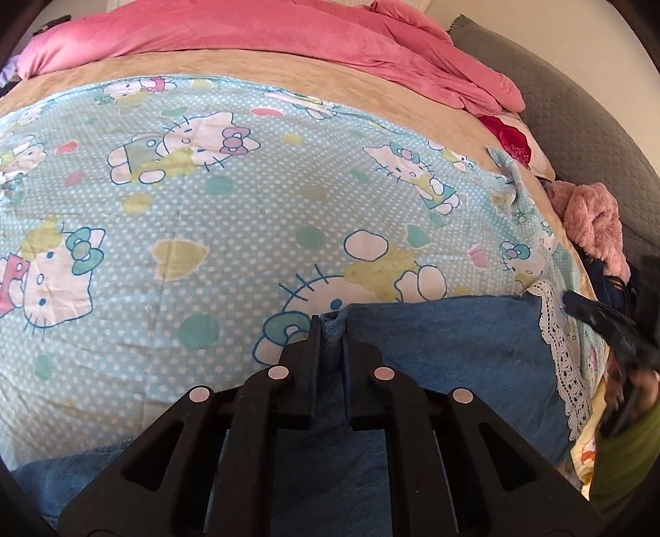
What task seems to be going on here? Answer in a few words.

Handling or folding a garment

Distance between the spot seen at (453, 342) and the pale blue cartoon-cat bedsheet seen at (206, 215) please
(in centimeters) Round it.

18 cm

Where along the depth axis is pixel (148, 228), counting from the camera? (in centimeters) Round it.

13 cm

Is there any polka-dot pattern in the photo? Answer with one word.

Yes

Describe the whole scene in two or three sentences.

A black gripper holds a piece of blue denim-like fabric with white lace trim over a bed. The bed has a pale blue polka-dot sheet with cartoon cats, with a bright pink cover bunched up at the far side. At the right, a hand holds another black gripper near a grey padded surface and a fluffy pink item.

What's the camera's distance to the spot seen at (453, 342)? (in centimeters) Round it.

15 cm

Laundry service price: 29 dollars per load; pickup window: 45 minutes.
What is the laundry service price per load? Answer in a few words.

29 dollars

